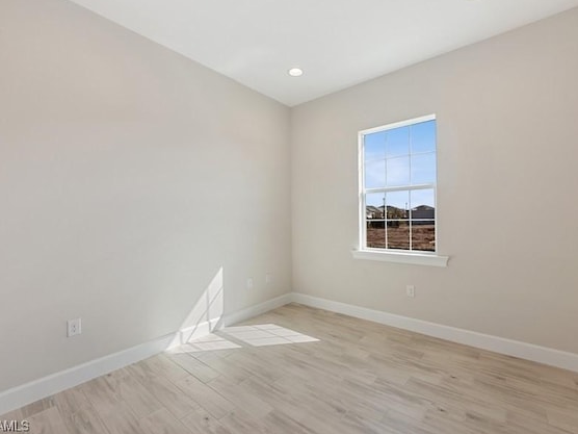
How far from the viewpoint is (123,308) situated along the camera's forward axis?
236 cm

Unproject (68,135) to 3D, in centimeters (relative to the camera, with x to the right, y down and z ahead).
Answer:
(-164, -60, 208)

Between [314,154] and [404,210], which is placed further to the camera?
[314,154]

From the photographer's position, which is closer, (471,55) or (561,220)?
(561,220)

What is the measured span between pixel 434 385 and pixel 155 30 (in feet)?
11.9

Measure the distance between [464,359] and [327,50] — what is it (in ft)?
10.1

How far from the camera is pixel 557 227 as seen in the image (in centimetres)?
221

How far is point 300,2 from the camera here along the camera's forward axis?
2107 millimetres

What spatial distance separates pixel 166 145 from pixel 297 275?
2.43 meters

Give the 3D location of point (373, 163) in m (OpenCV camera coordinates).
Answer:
(1.04, -0.65, 3.38)

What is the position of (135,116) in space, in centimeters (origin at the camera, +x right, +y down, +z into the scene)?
(-134, -88, 244)

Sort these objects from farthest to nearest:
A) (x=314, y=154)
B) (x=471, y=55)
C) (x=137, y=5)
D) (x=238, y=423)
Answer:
1. (x=314, y=154)
2. (x=471, y=55)
3. (x=137, y=5)
4. (x=238, y=423)

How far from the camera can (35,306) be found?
6.34 feet

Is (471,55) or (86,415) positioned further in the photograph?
(471,55)

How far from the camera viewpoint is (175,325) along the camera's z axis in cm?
271

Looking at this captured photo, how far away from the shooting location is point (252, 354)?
8.33ft

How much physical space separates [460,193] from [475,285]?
880 millimetres

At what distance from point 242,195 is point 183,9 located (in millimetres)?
1840

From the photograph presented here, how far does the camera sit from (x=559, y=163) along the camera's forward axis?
220 cm

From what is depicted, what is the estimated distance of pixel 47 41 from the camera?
1.99 m

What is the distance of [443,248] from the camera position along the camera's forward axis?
2.77 metres

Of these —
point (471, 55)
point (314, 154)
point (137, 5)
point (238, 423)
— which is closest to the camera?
point (238, 423)

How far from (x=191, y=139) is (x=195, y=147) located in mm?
81
